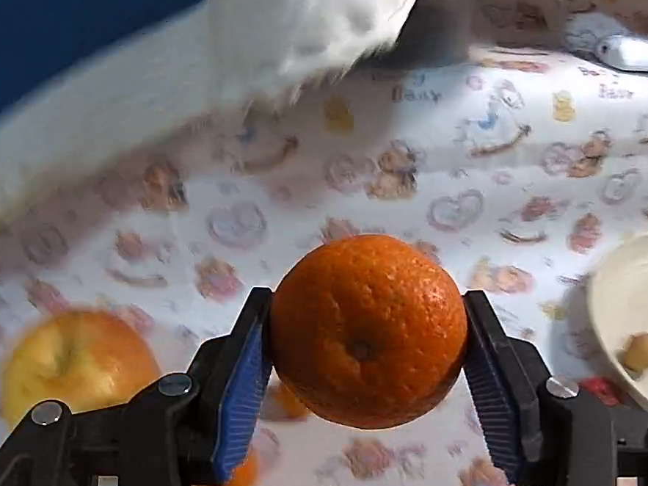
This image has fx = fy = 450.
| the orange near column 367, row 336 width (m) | 0.045 |
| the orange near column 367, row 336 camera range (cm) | 9.2 |
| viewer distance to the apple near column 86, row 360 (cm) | 15.5 |
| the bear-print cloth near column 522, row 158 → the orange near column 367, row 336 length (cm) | 19.8 |
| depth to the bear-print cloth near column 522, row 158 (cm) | 26.0 |
